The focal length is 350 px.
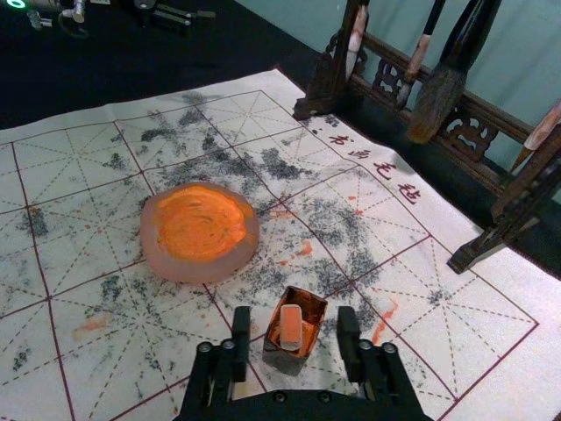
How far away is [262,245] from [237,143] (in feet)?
0.479

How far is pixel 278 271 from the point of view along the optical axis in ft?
0.877

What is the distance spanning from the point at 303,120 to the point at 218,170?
14.0 cm

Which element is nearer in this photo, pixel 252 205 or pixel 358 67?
pixel 252 205

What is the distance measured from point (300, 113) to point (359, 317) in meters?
0.262

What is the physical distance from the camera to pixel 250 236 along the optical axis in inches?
10.78

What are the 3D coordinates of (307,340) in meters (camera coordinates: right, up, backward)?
(0.018, -0.080, -0.211)

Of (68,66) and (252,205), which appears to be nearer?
(252,205)

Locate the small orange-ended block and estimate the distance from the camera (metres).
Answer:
(291, 326), 0.169 metres

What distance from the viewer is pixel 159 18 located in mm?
331

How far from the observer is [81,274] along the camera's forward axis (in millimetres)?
254

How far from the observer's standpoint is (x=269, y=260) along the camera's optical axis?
0.274 meters

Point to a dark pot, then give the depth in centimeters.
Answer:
(286,361), 22.3 centimeters

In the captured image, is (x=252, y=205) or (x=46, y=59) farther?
(x=46, y=59)

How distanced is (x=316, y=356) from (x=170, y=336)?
98 mm

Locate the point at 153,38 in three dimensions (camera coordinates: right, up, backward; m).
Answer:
(-0.204, 0.283, -0.562)

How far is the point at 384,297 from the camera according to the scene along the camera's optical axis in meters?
0.261

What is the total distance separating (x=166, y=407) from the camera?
19.8cm

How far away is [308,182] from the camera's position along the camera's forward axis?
0.341 m
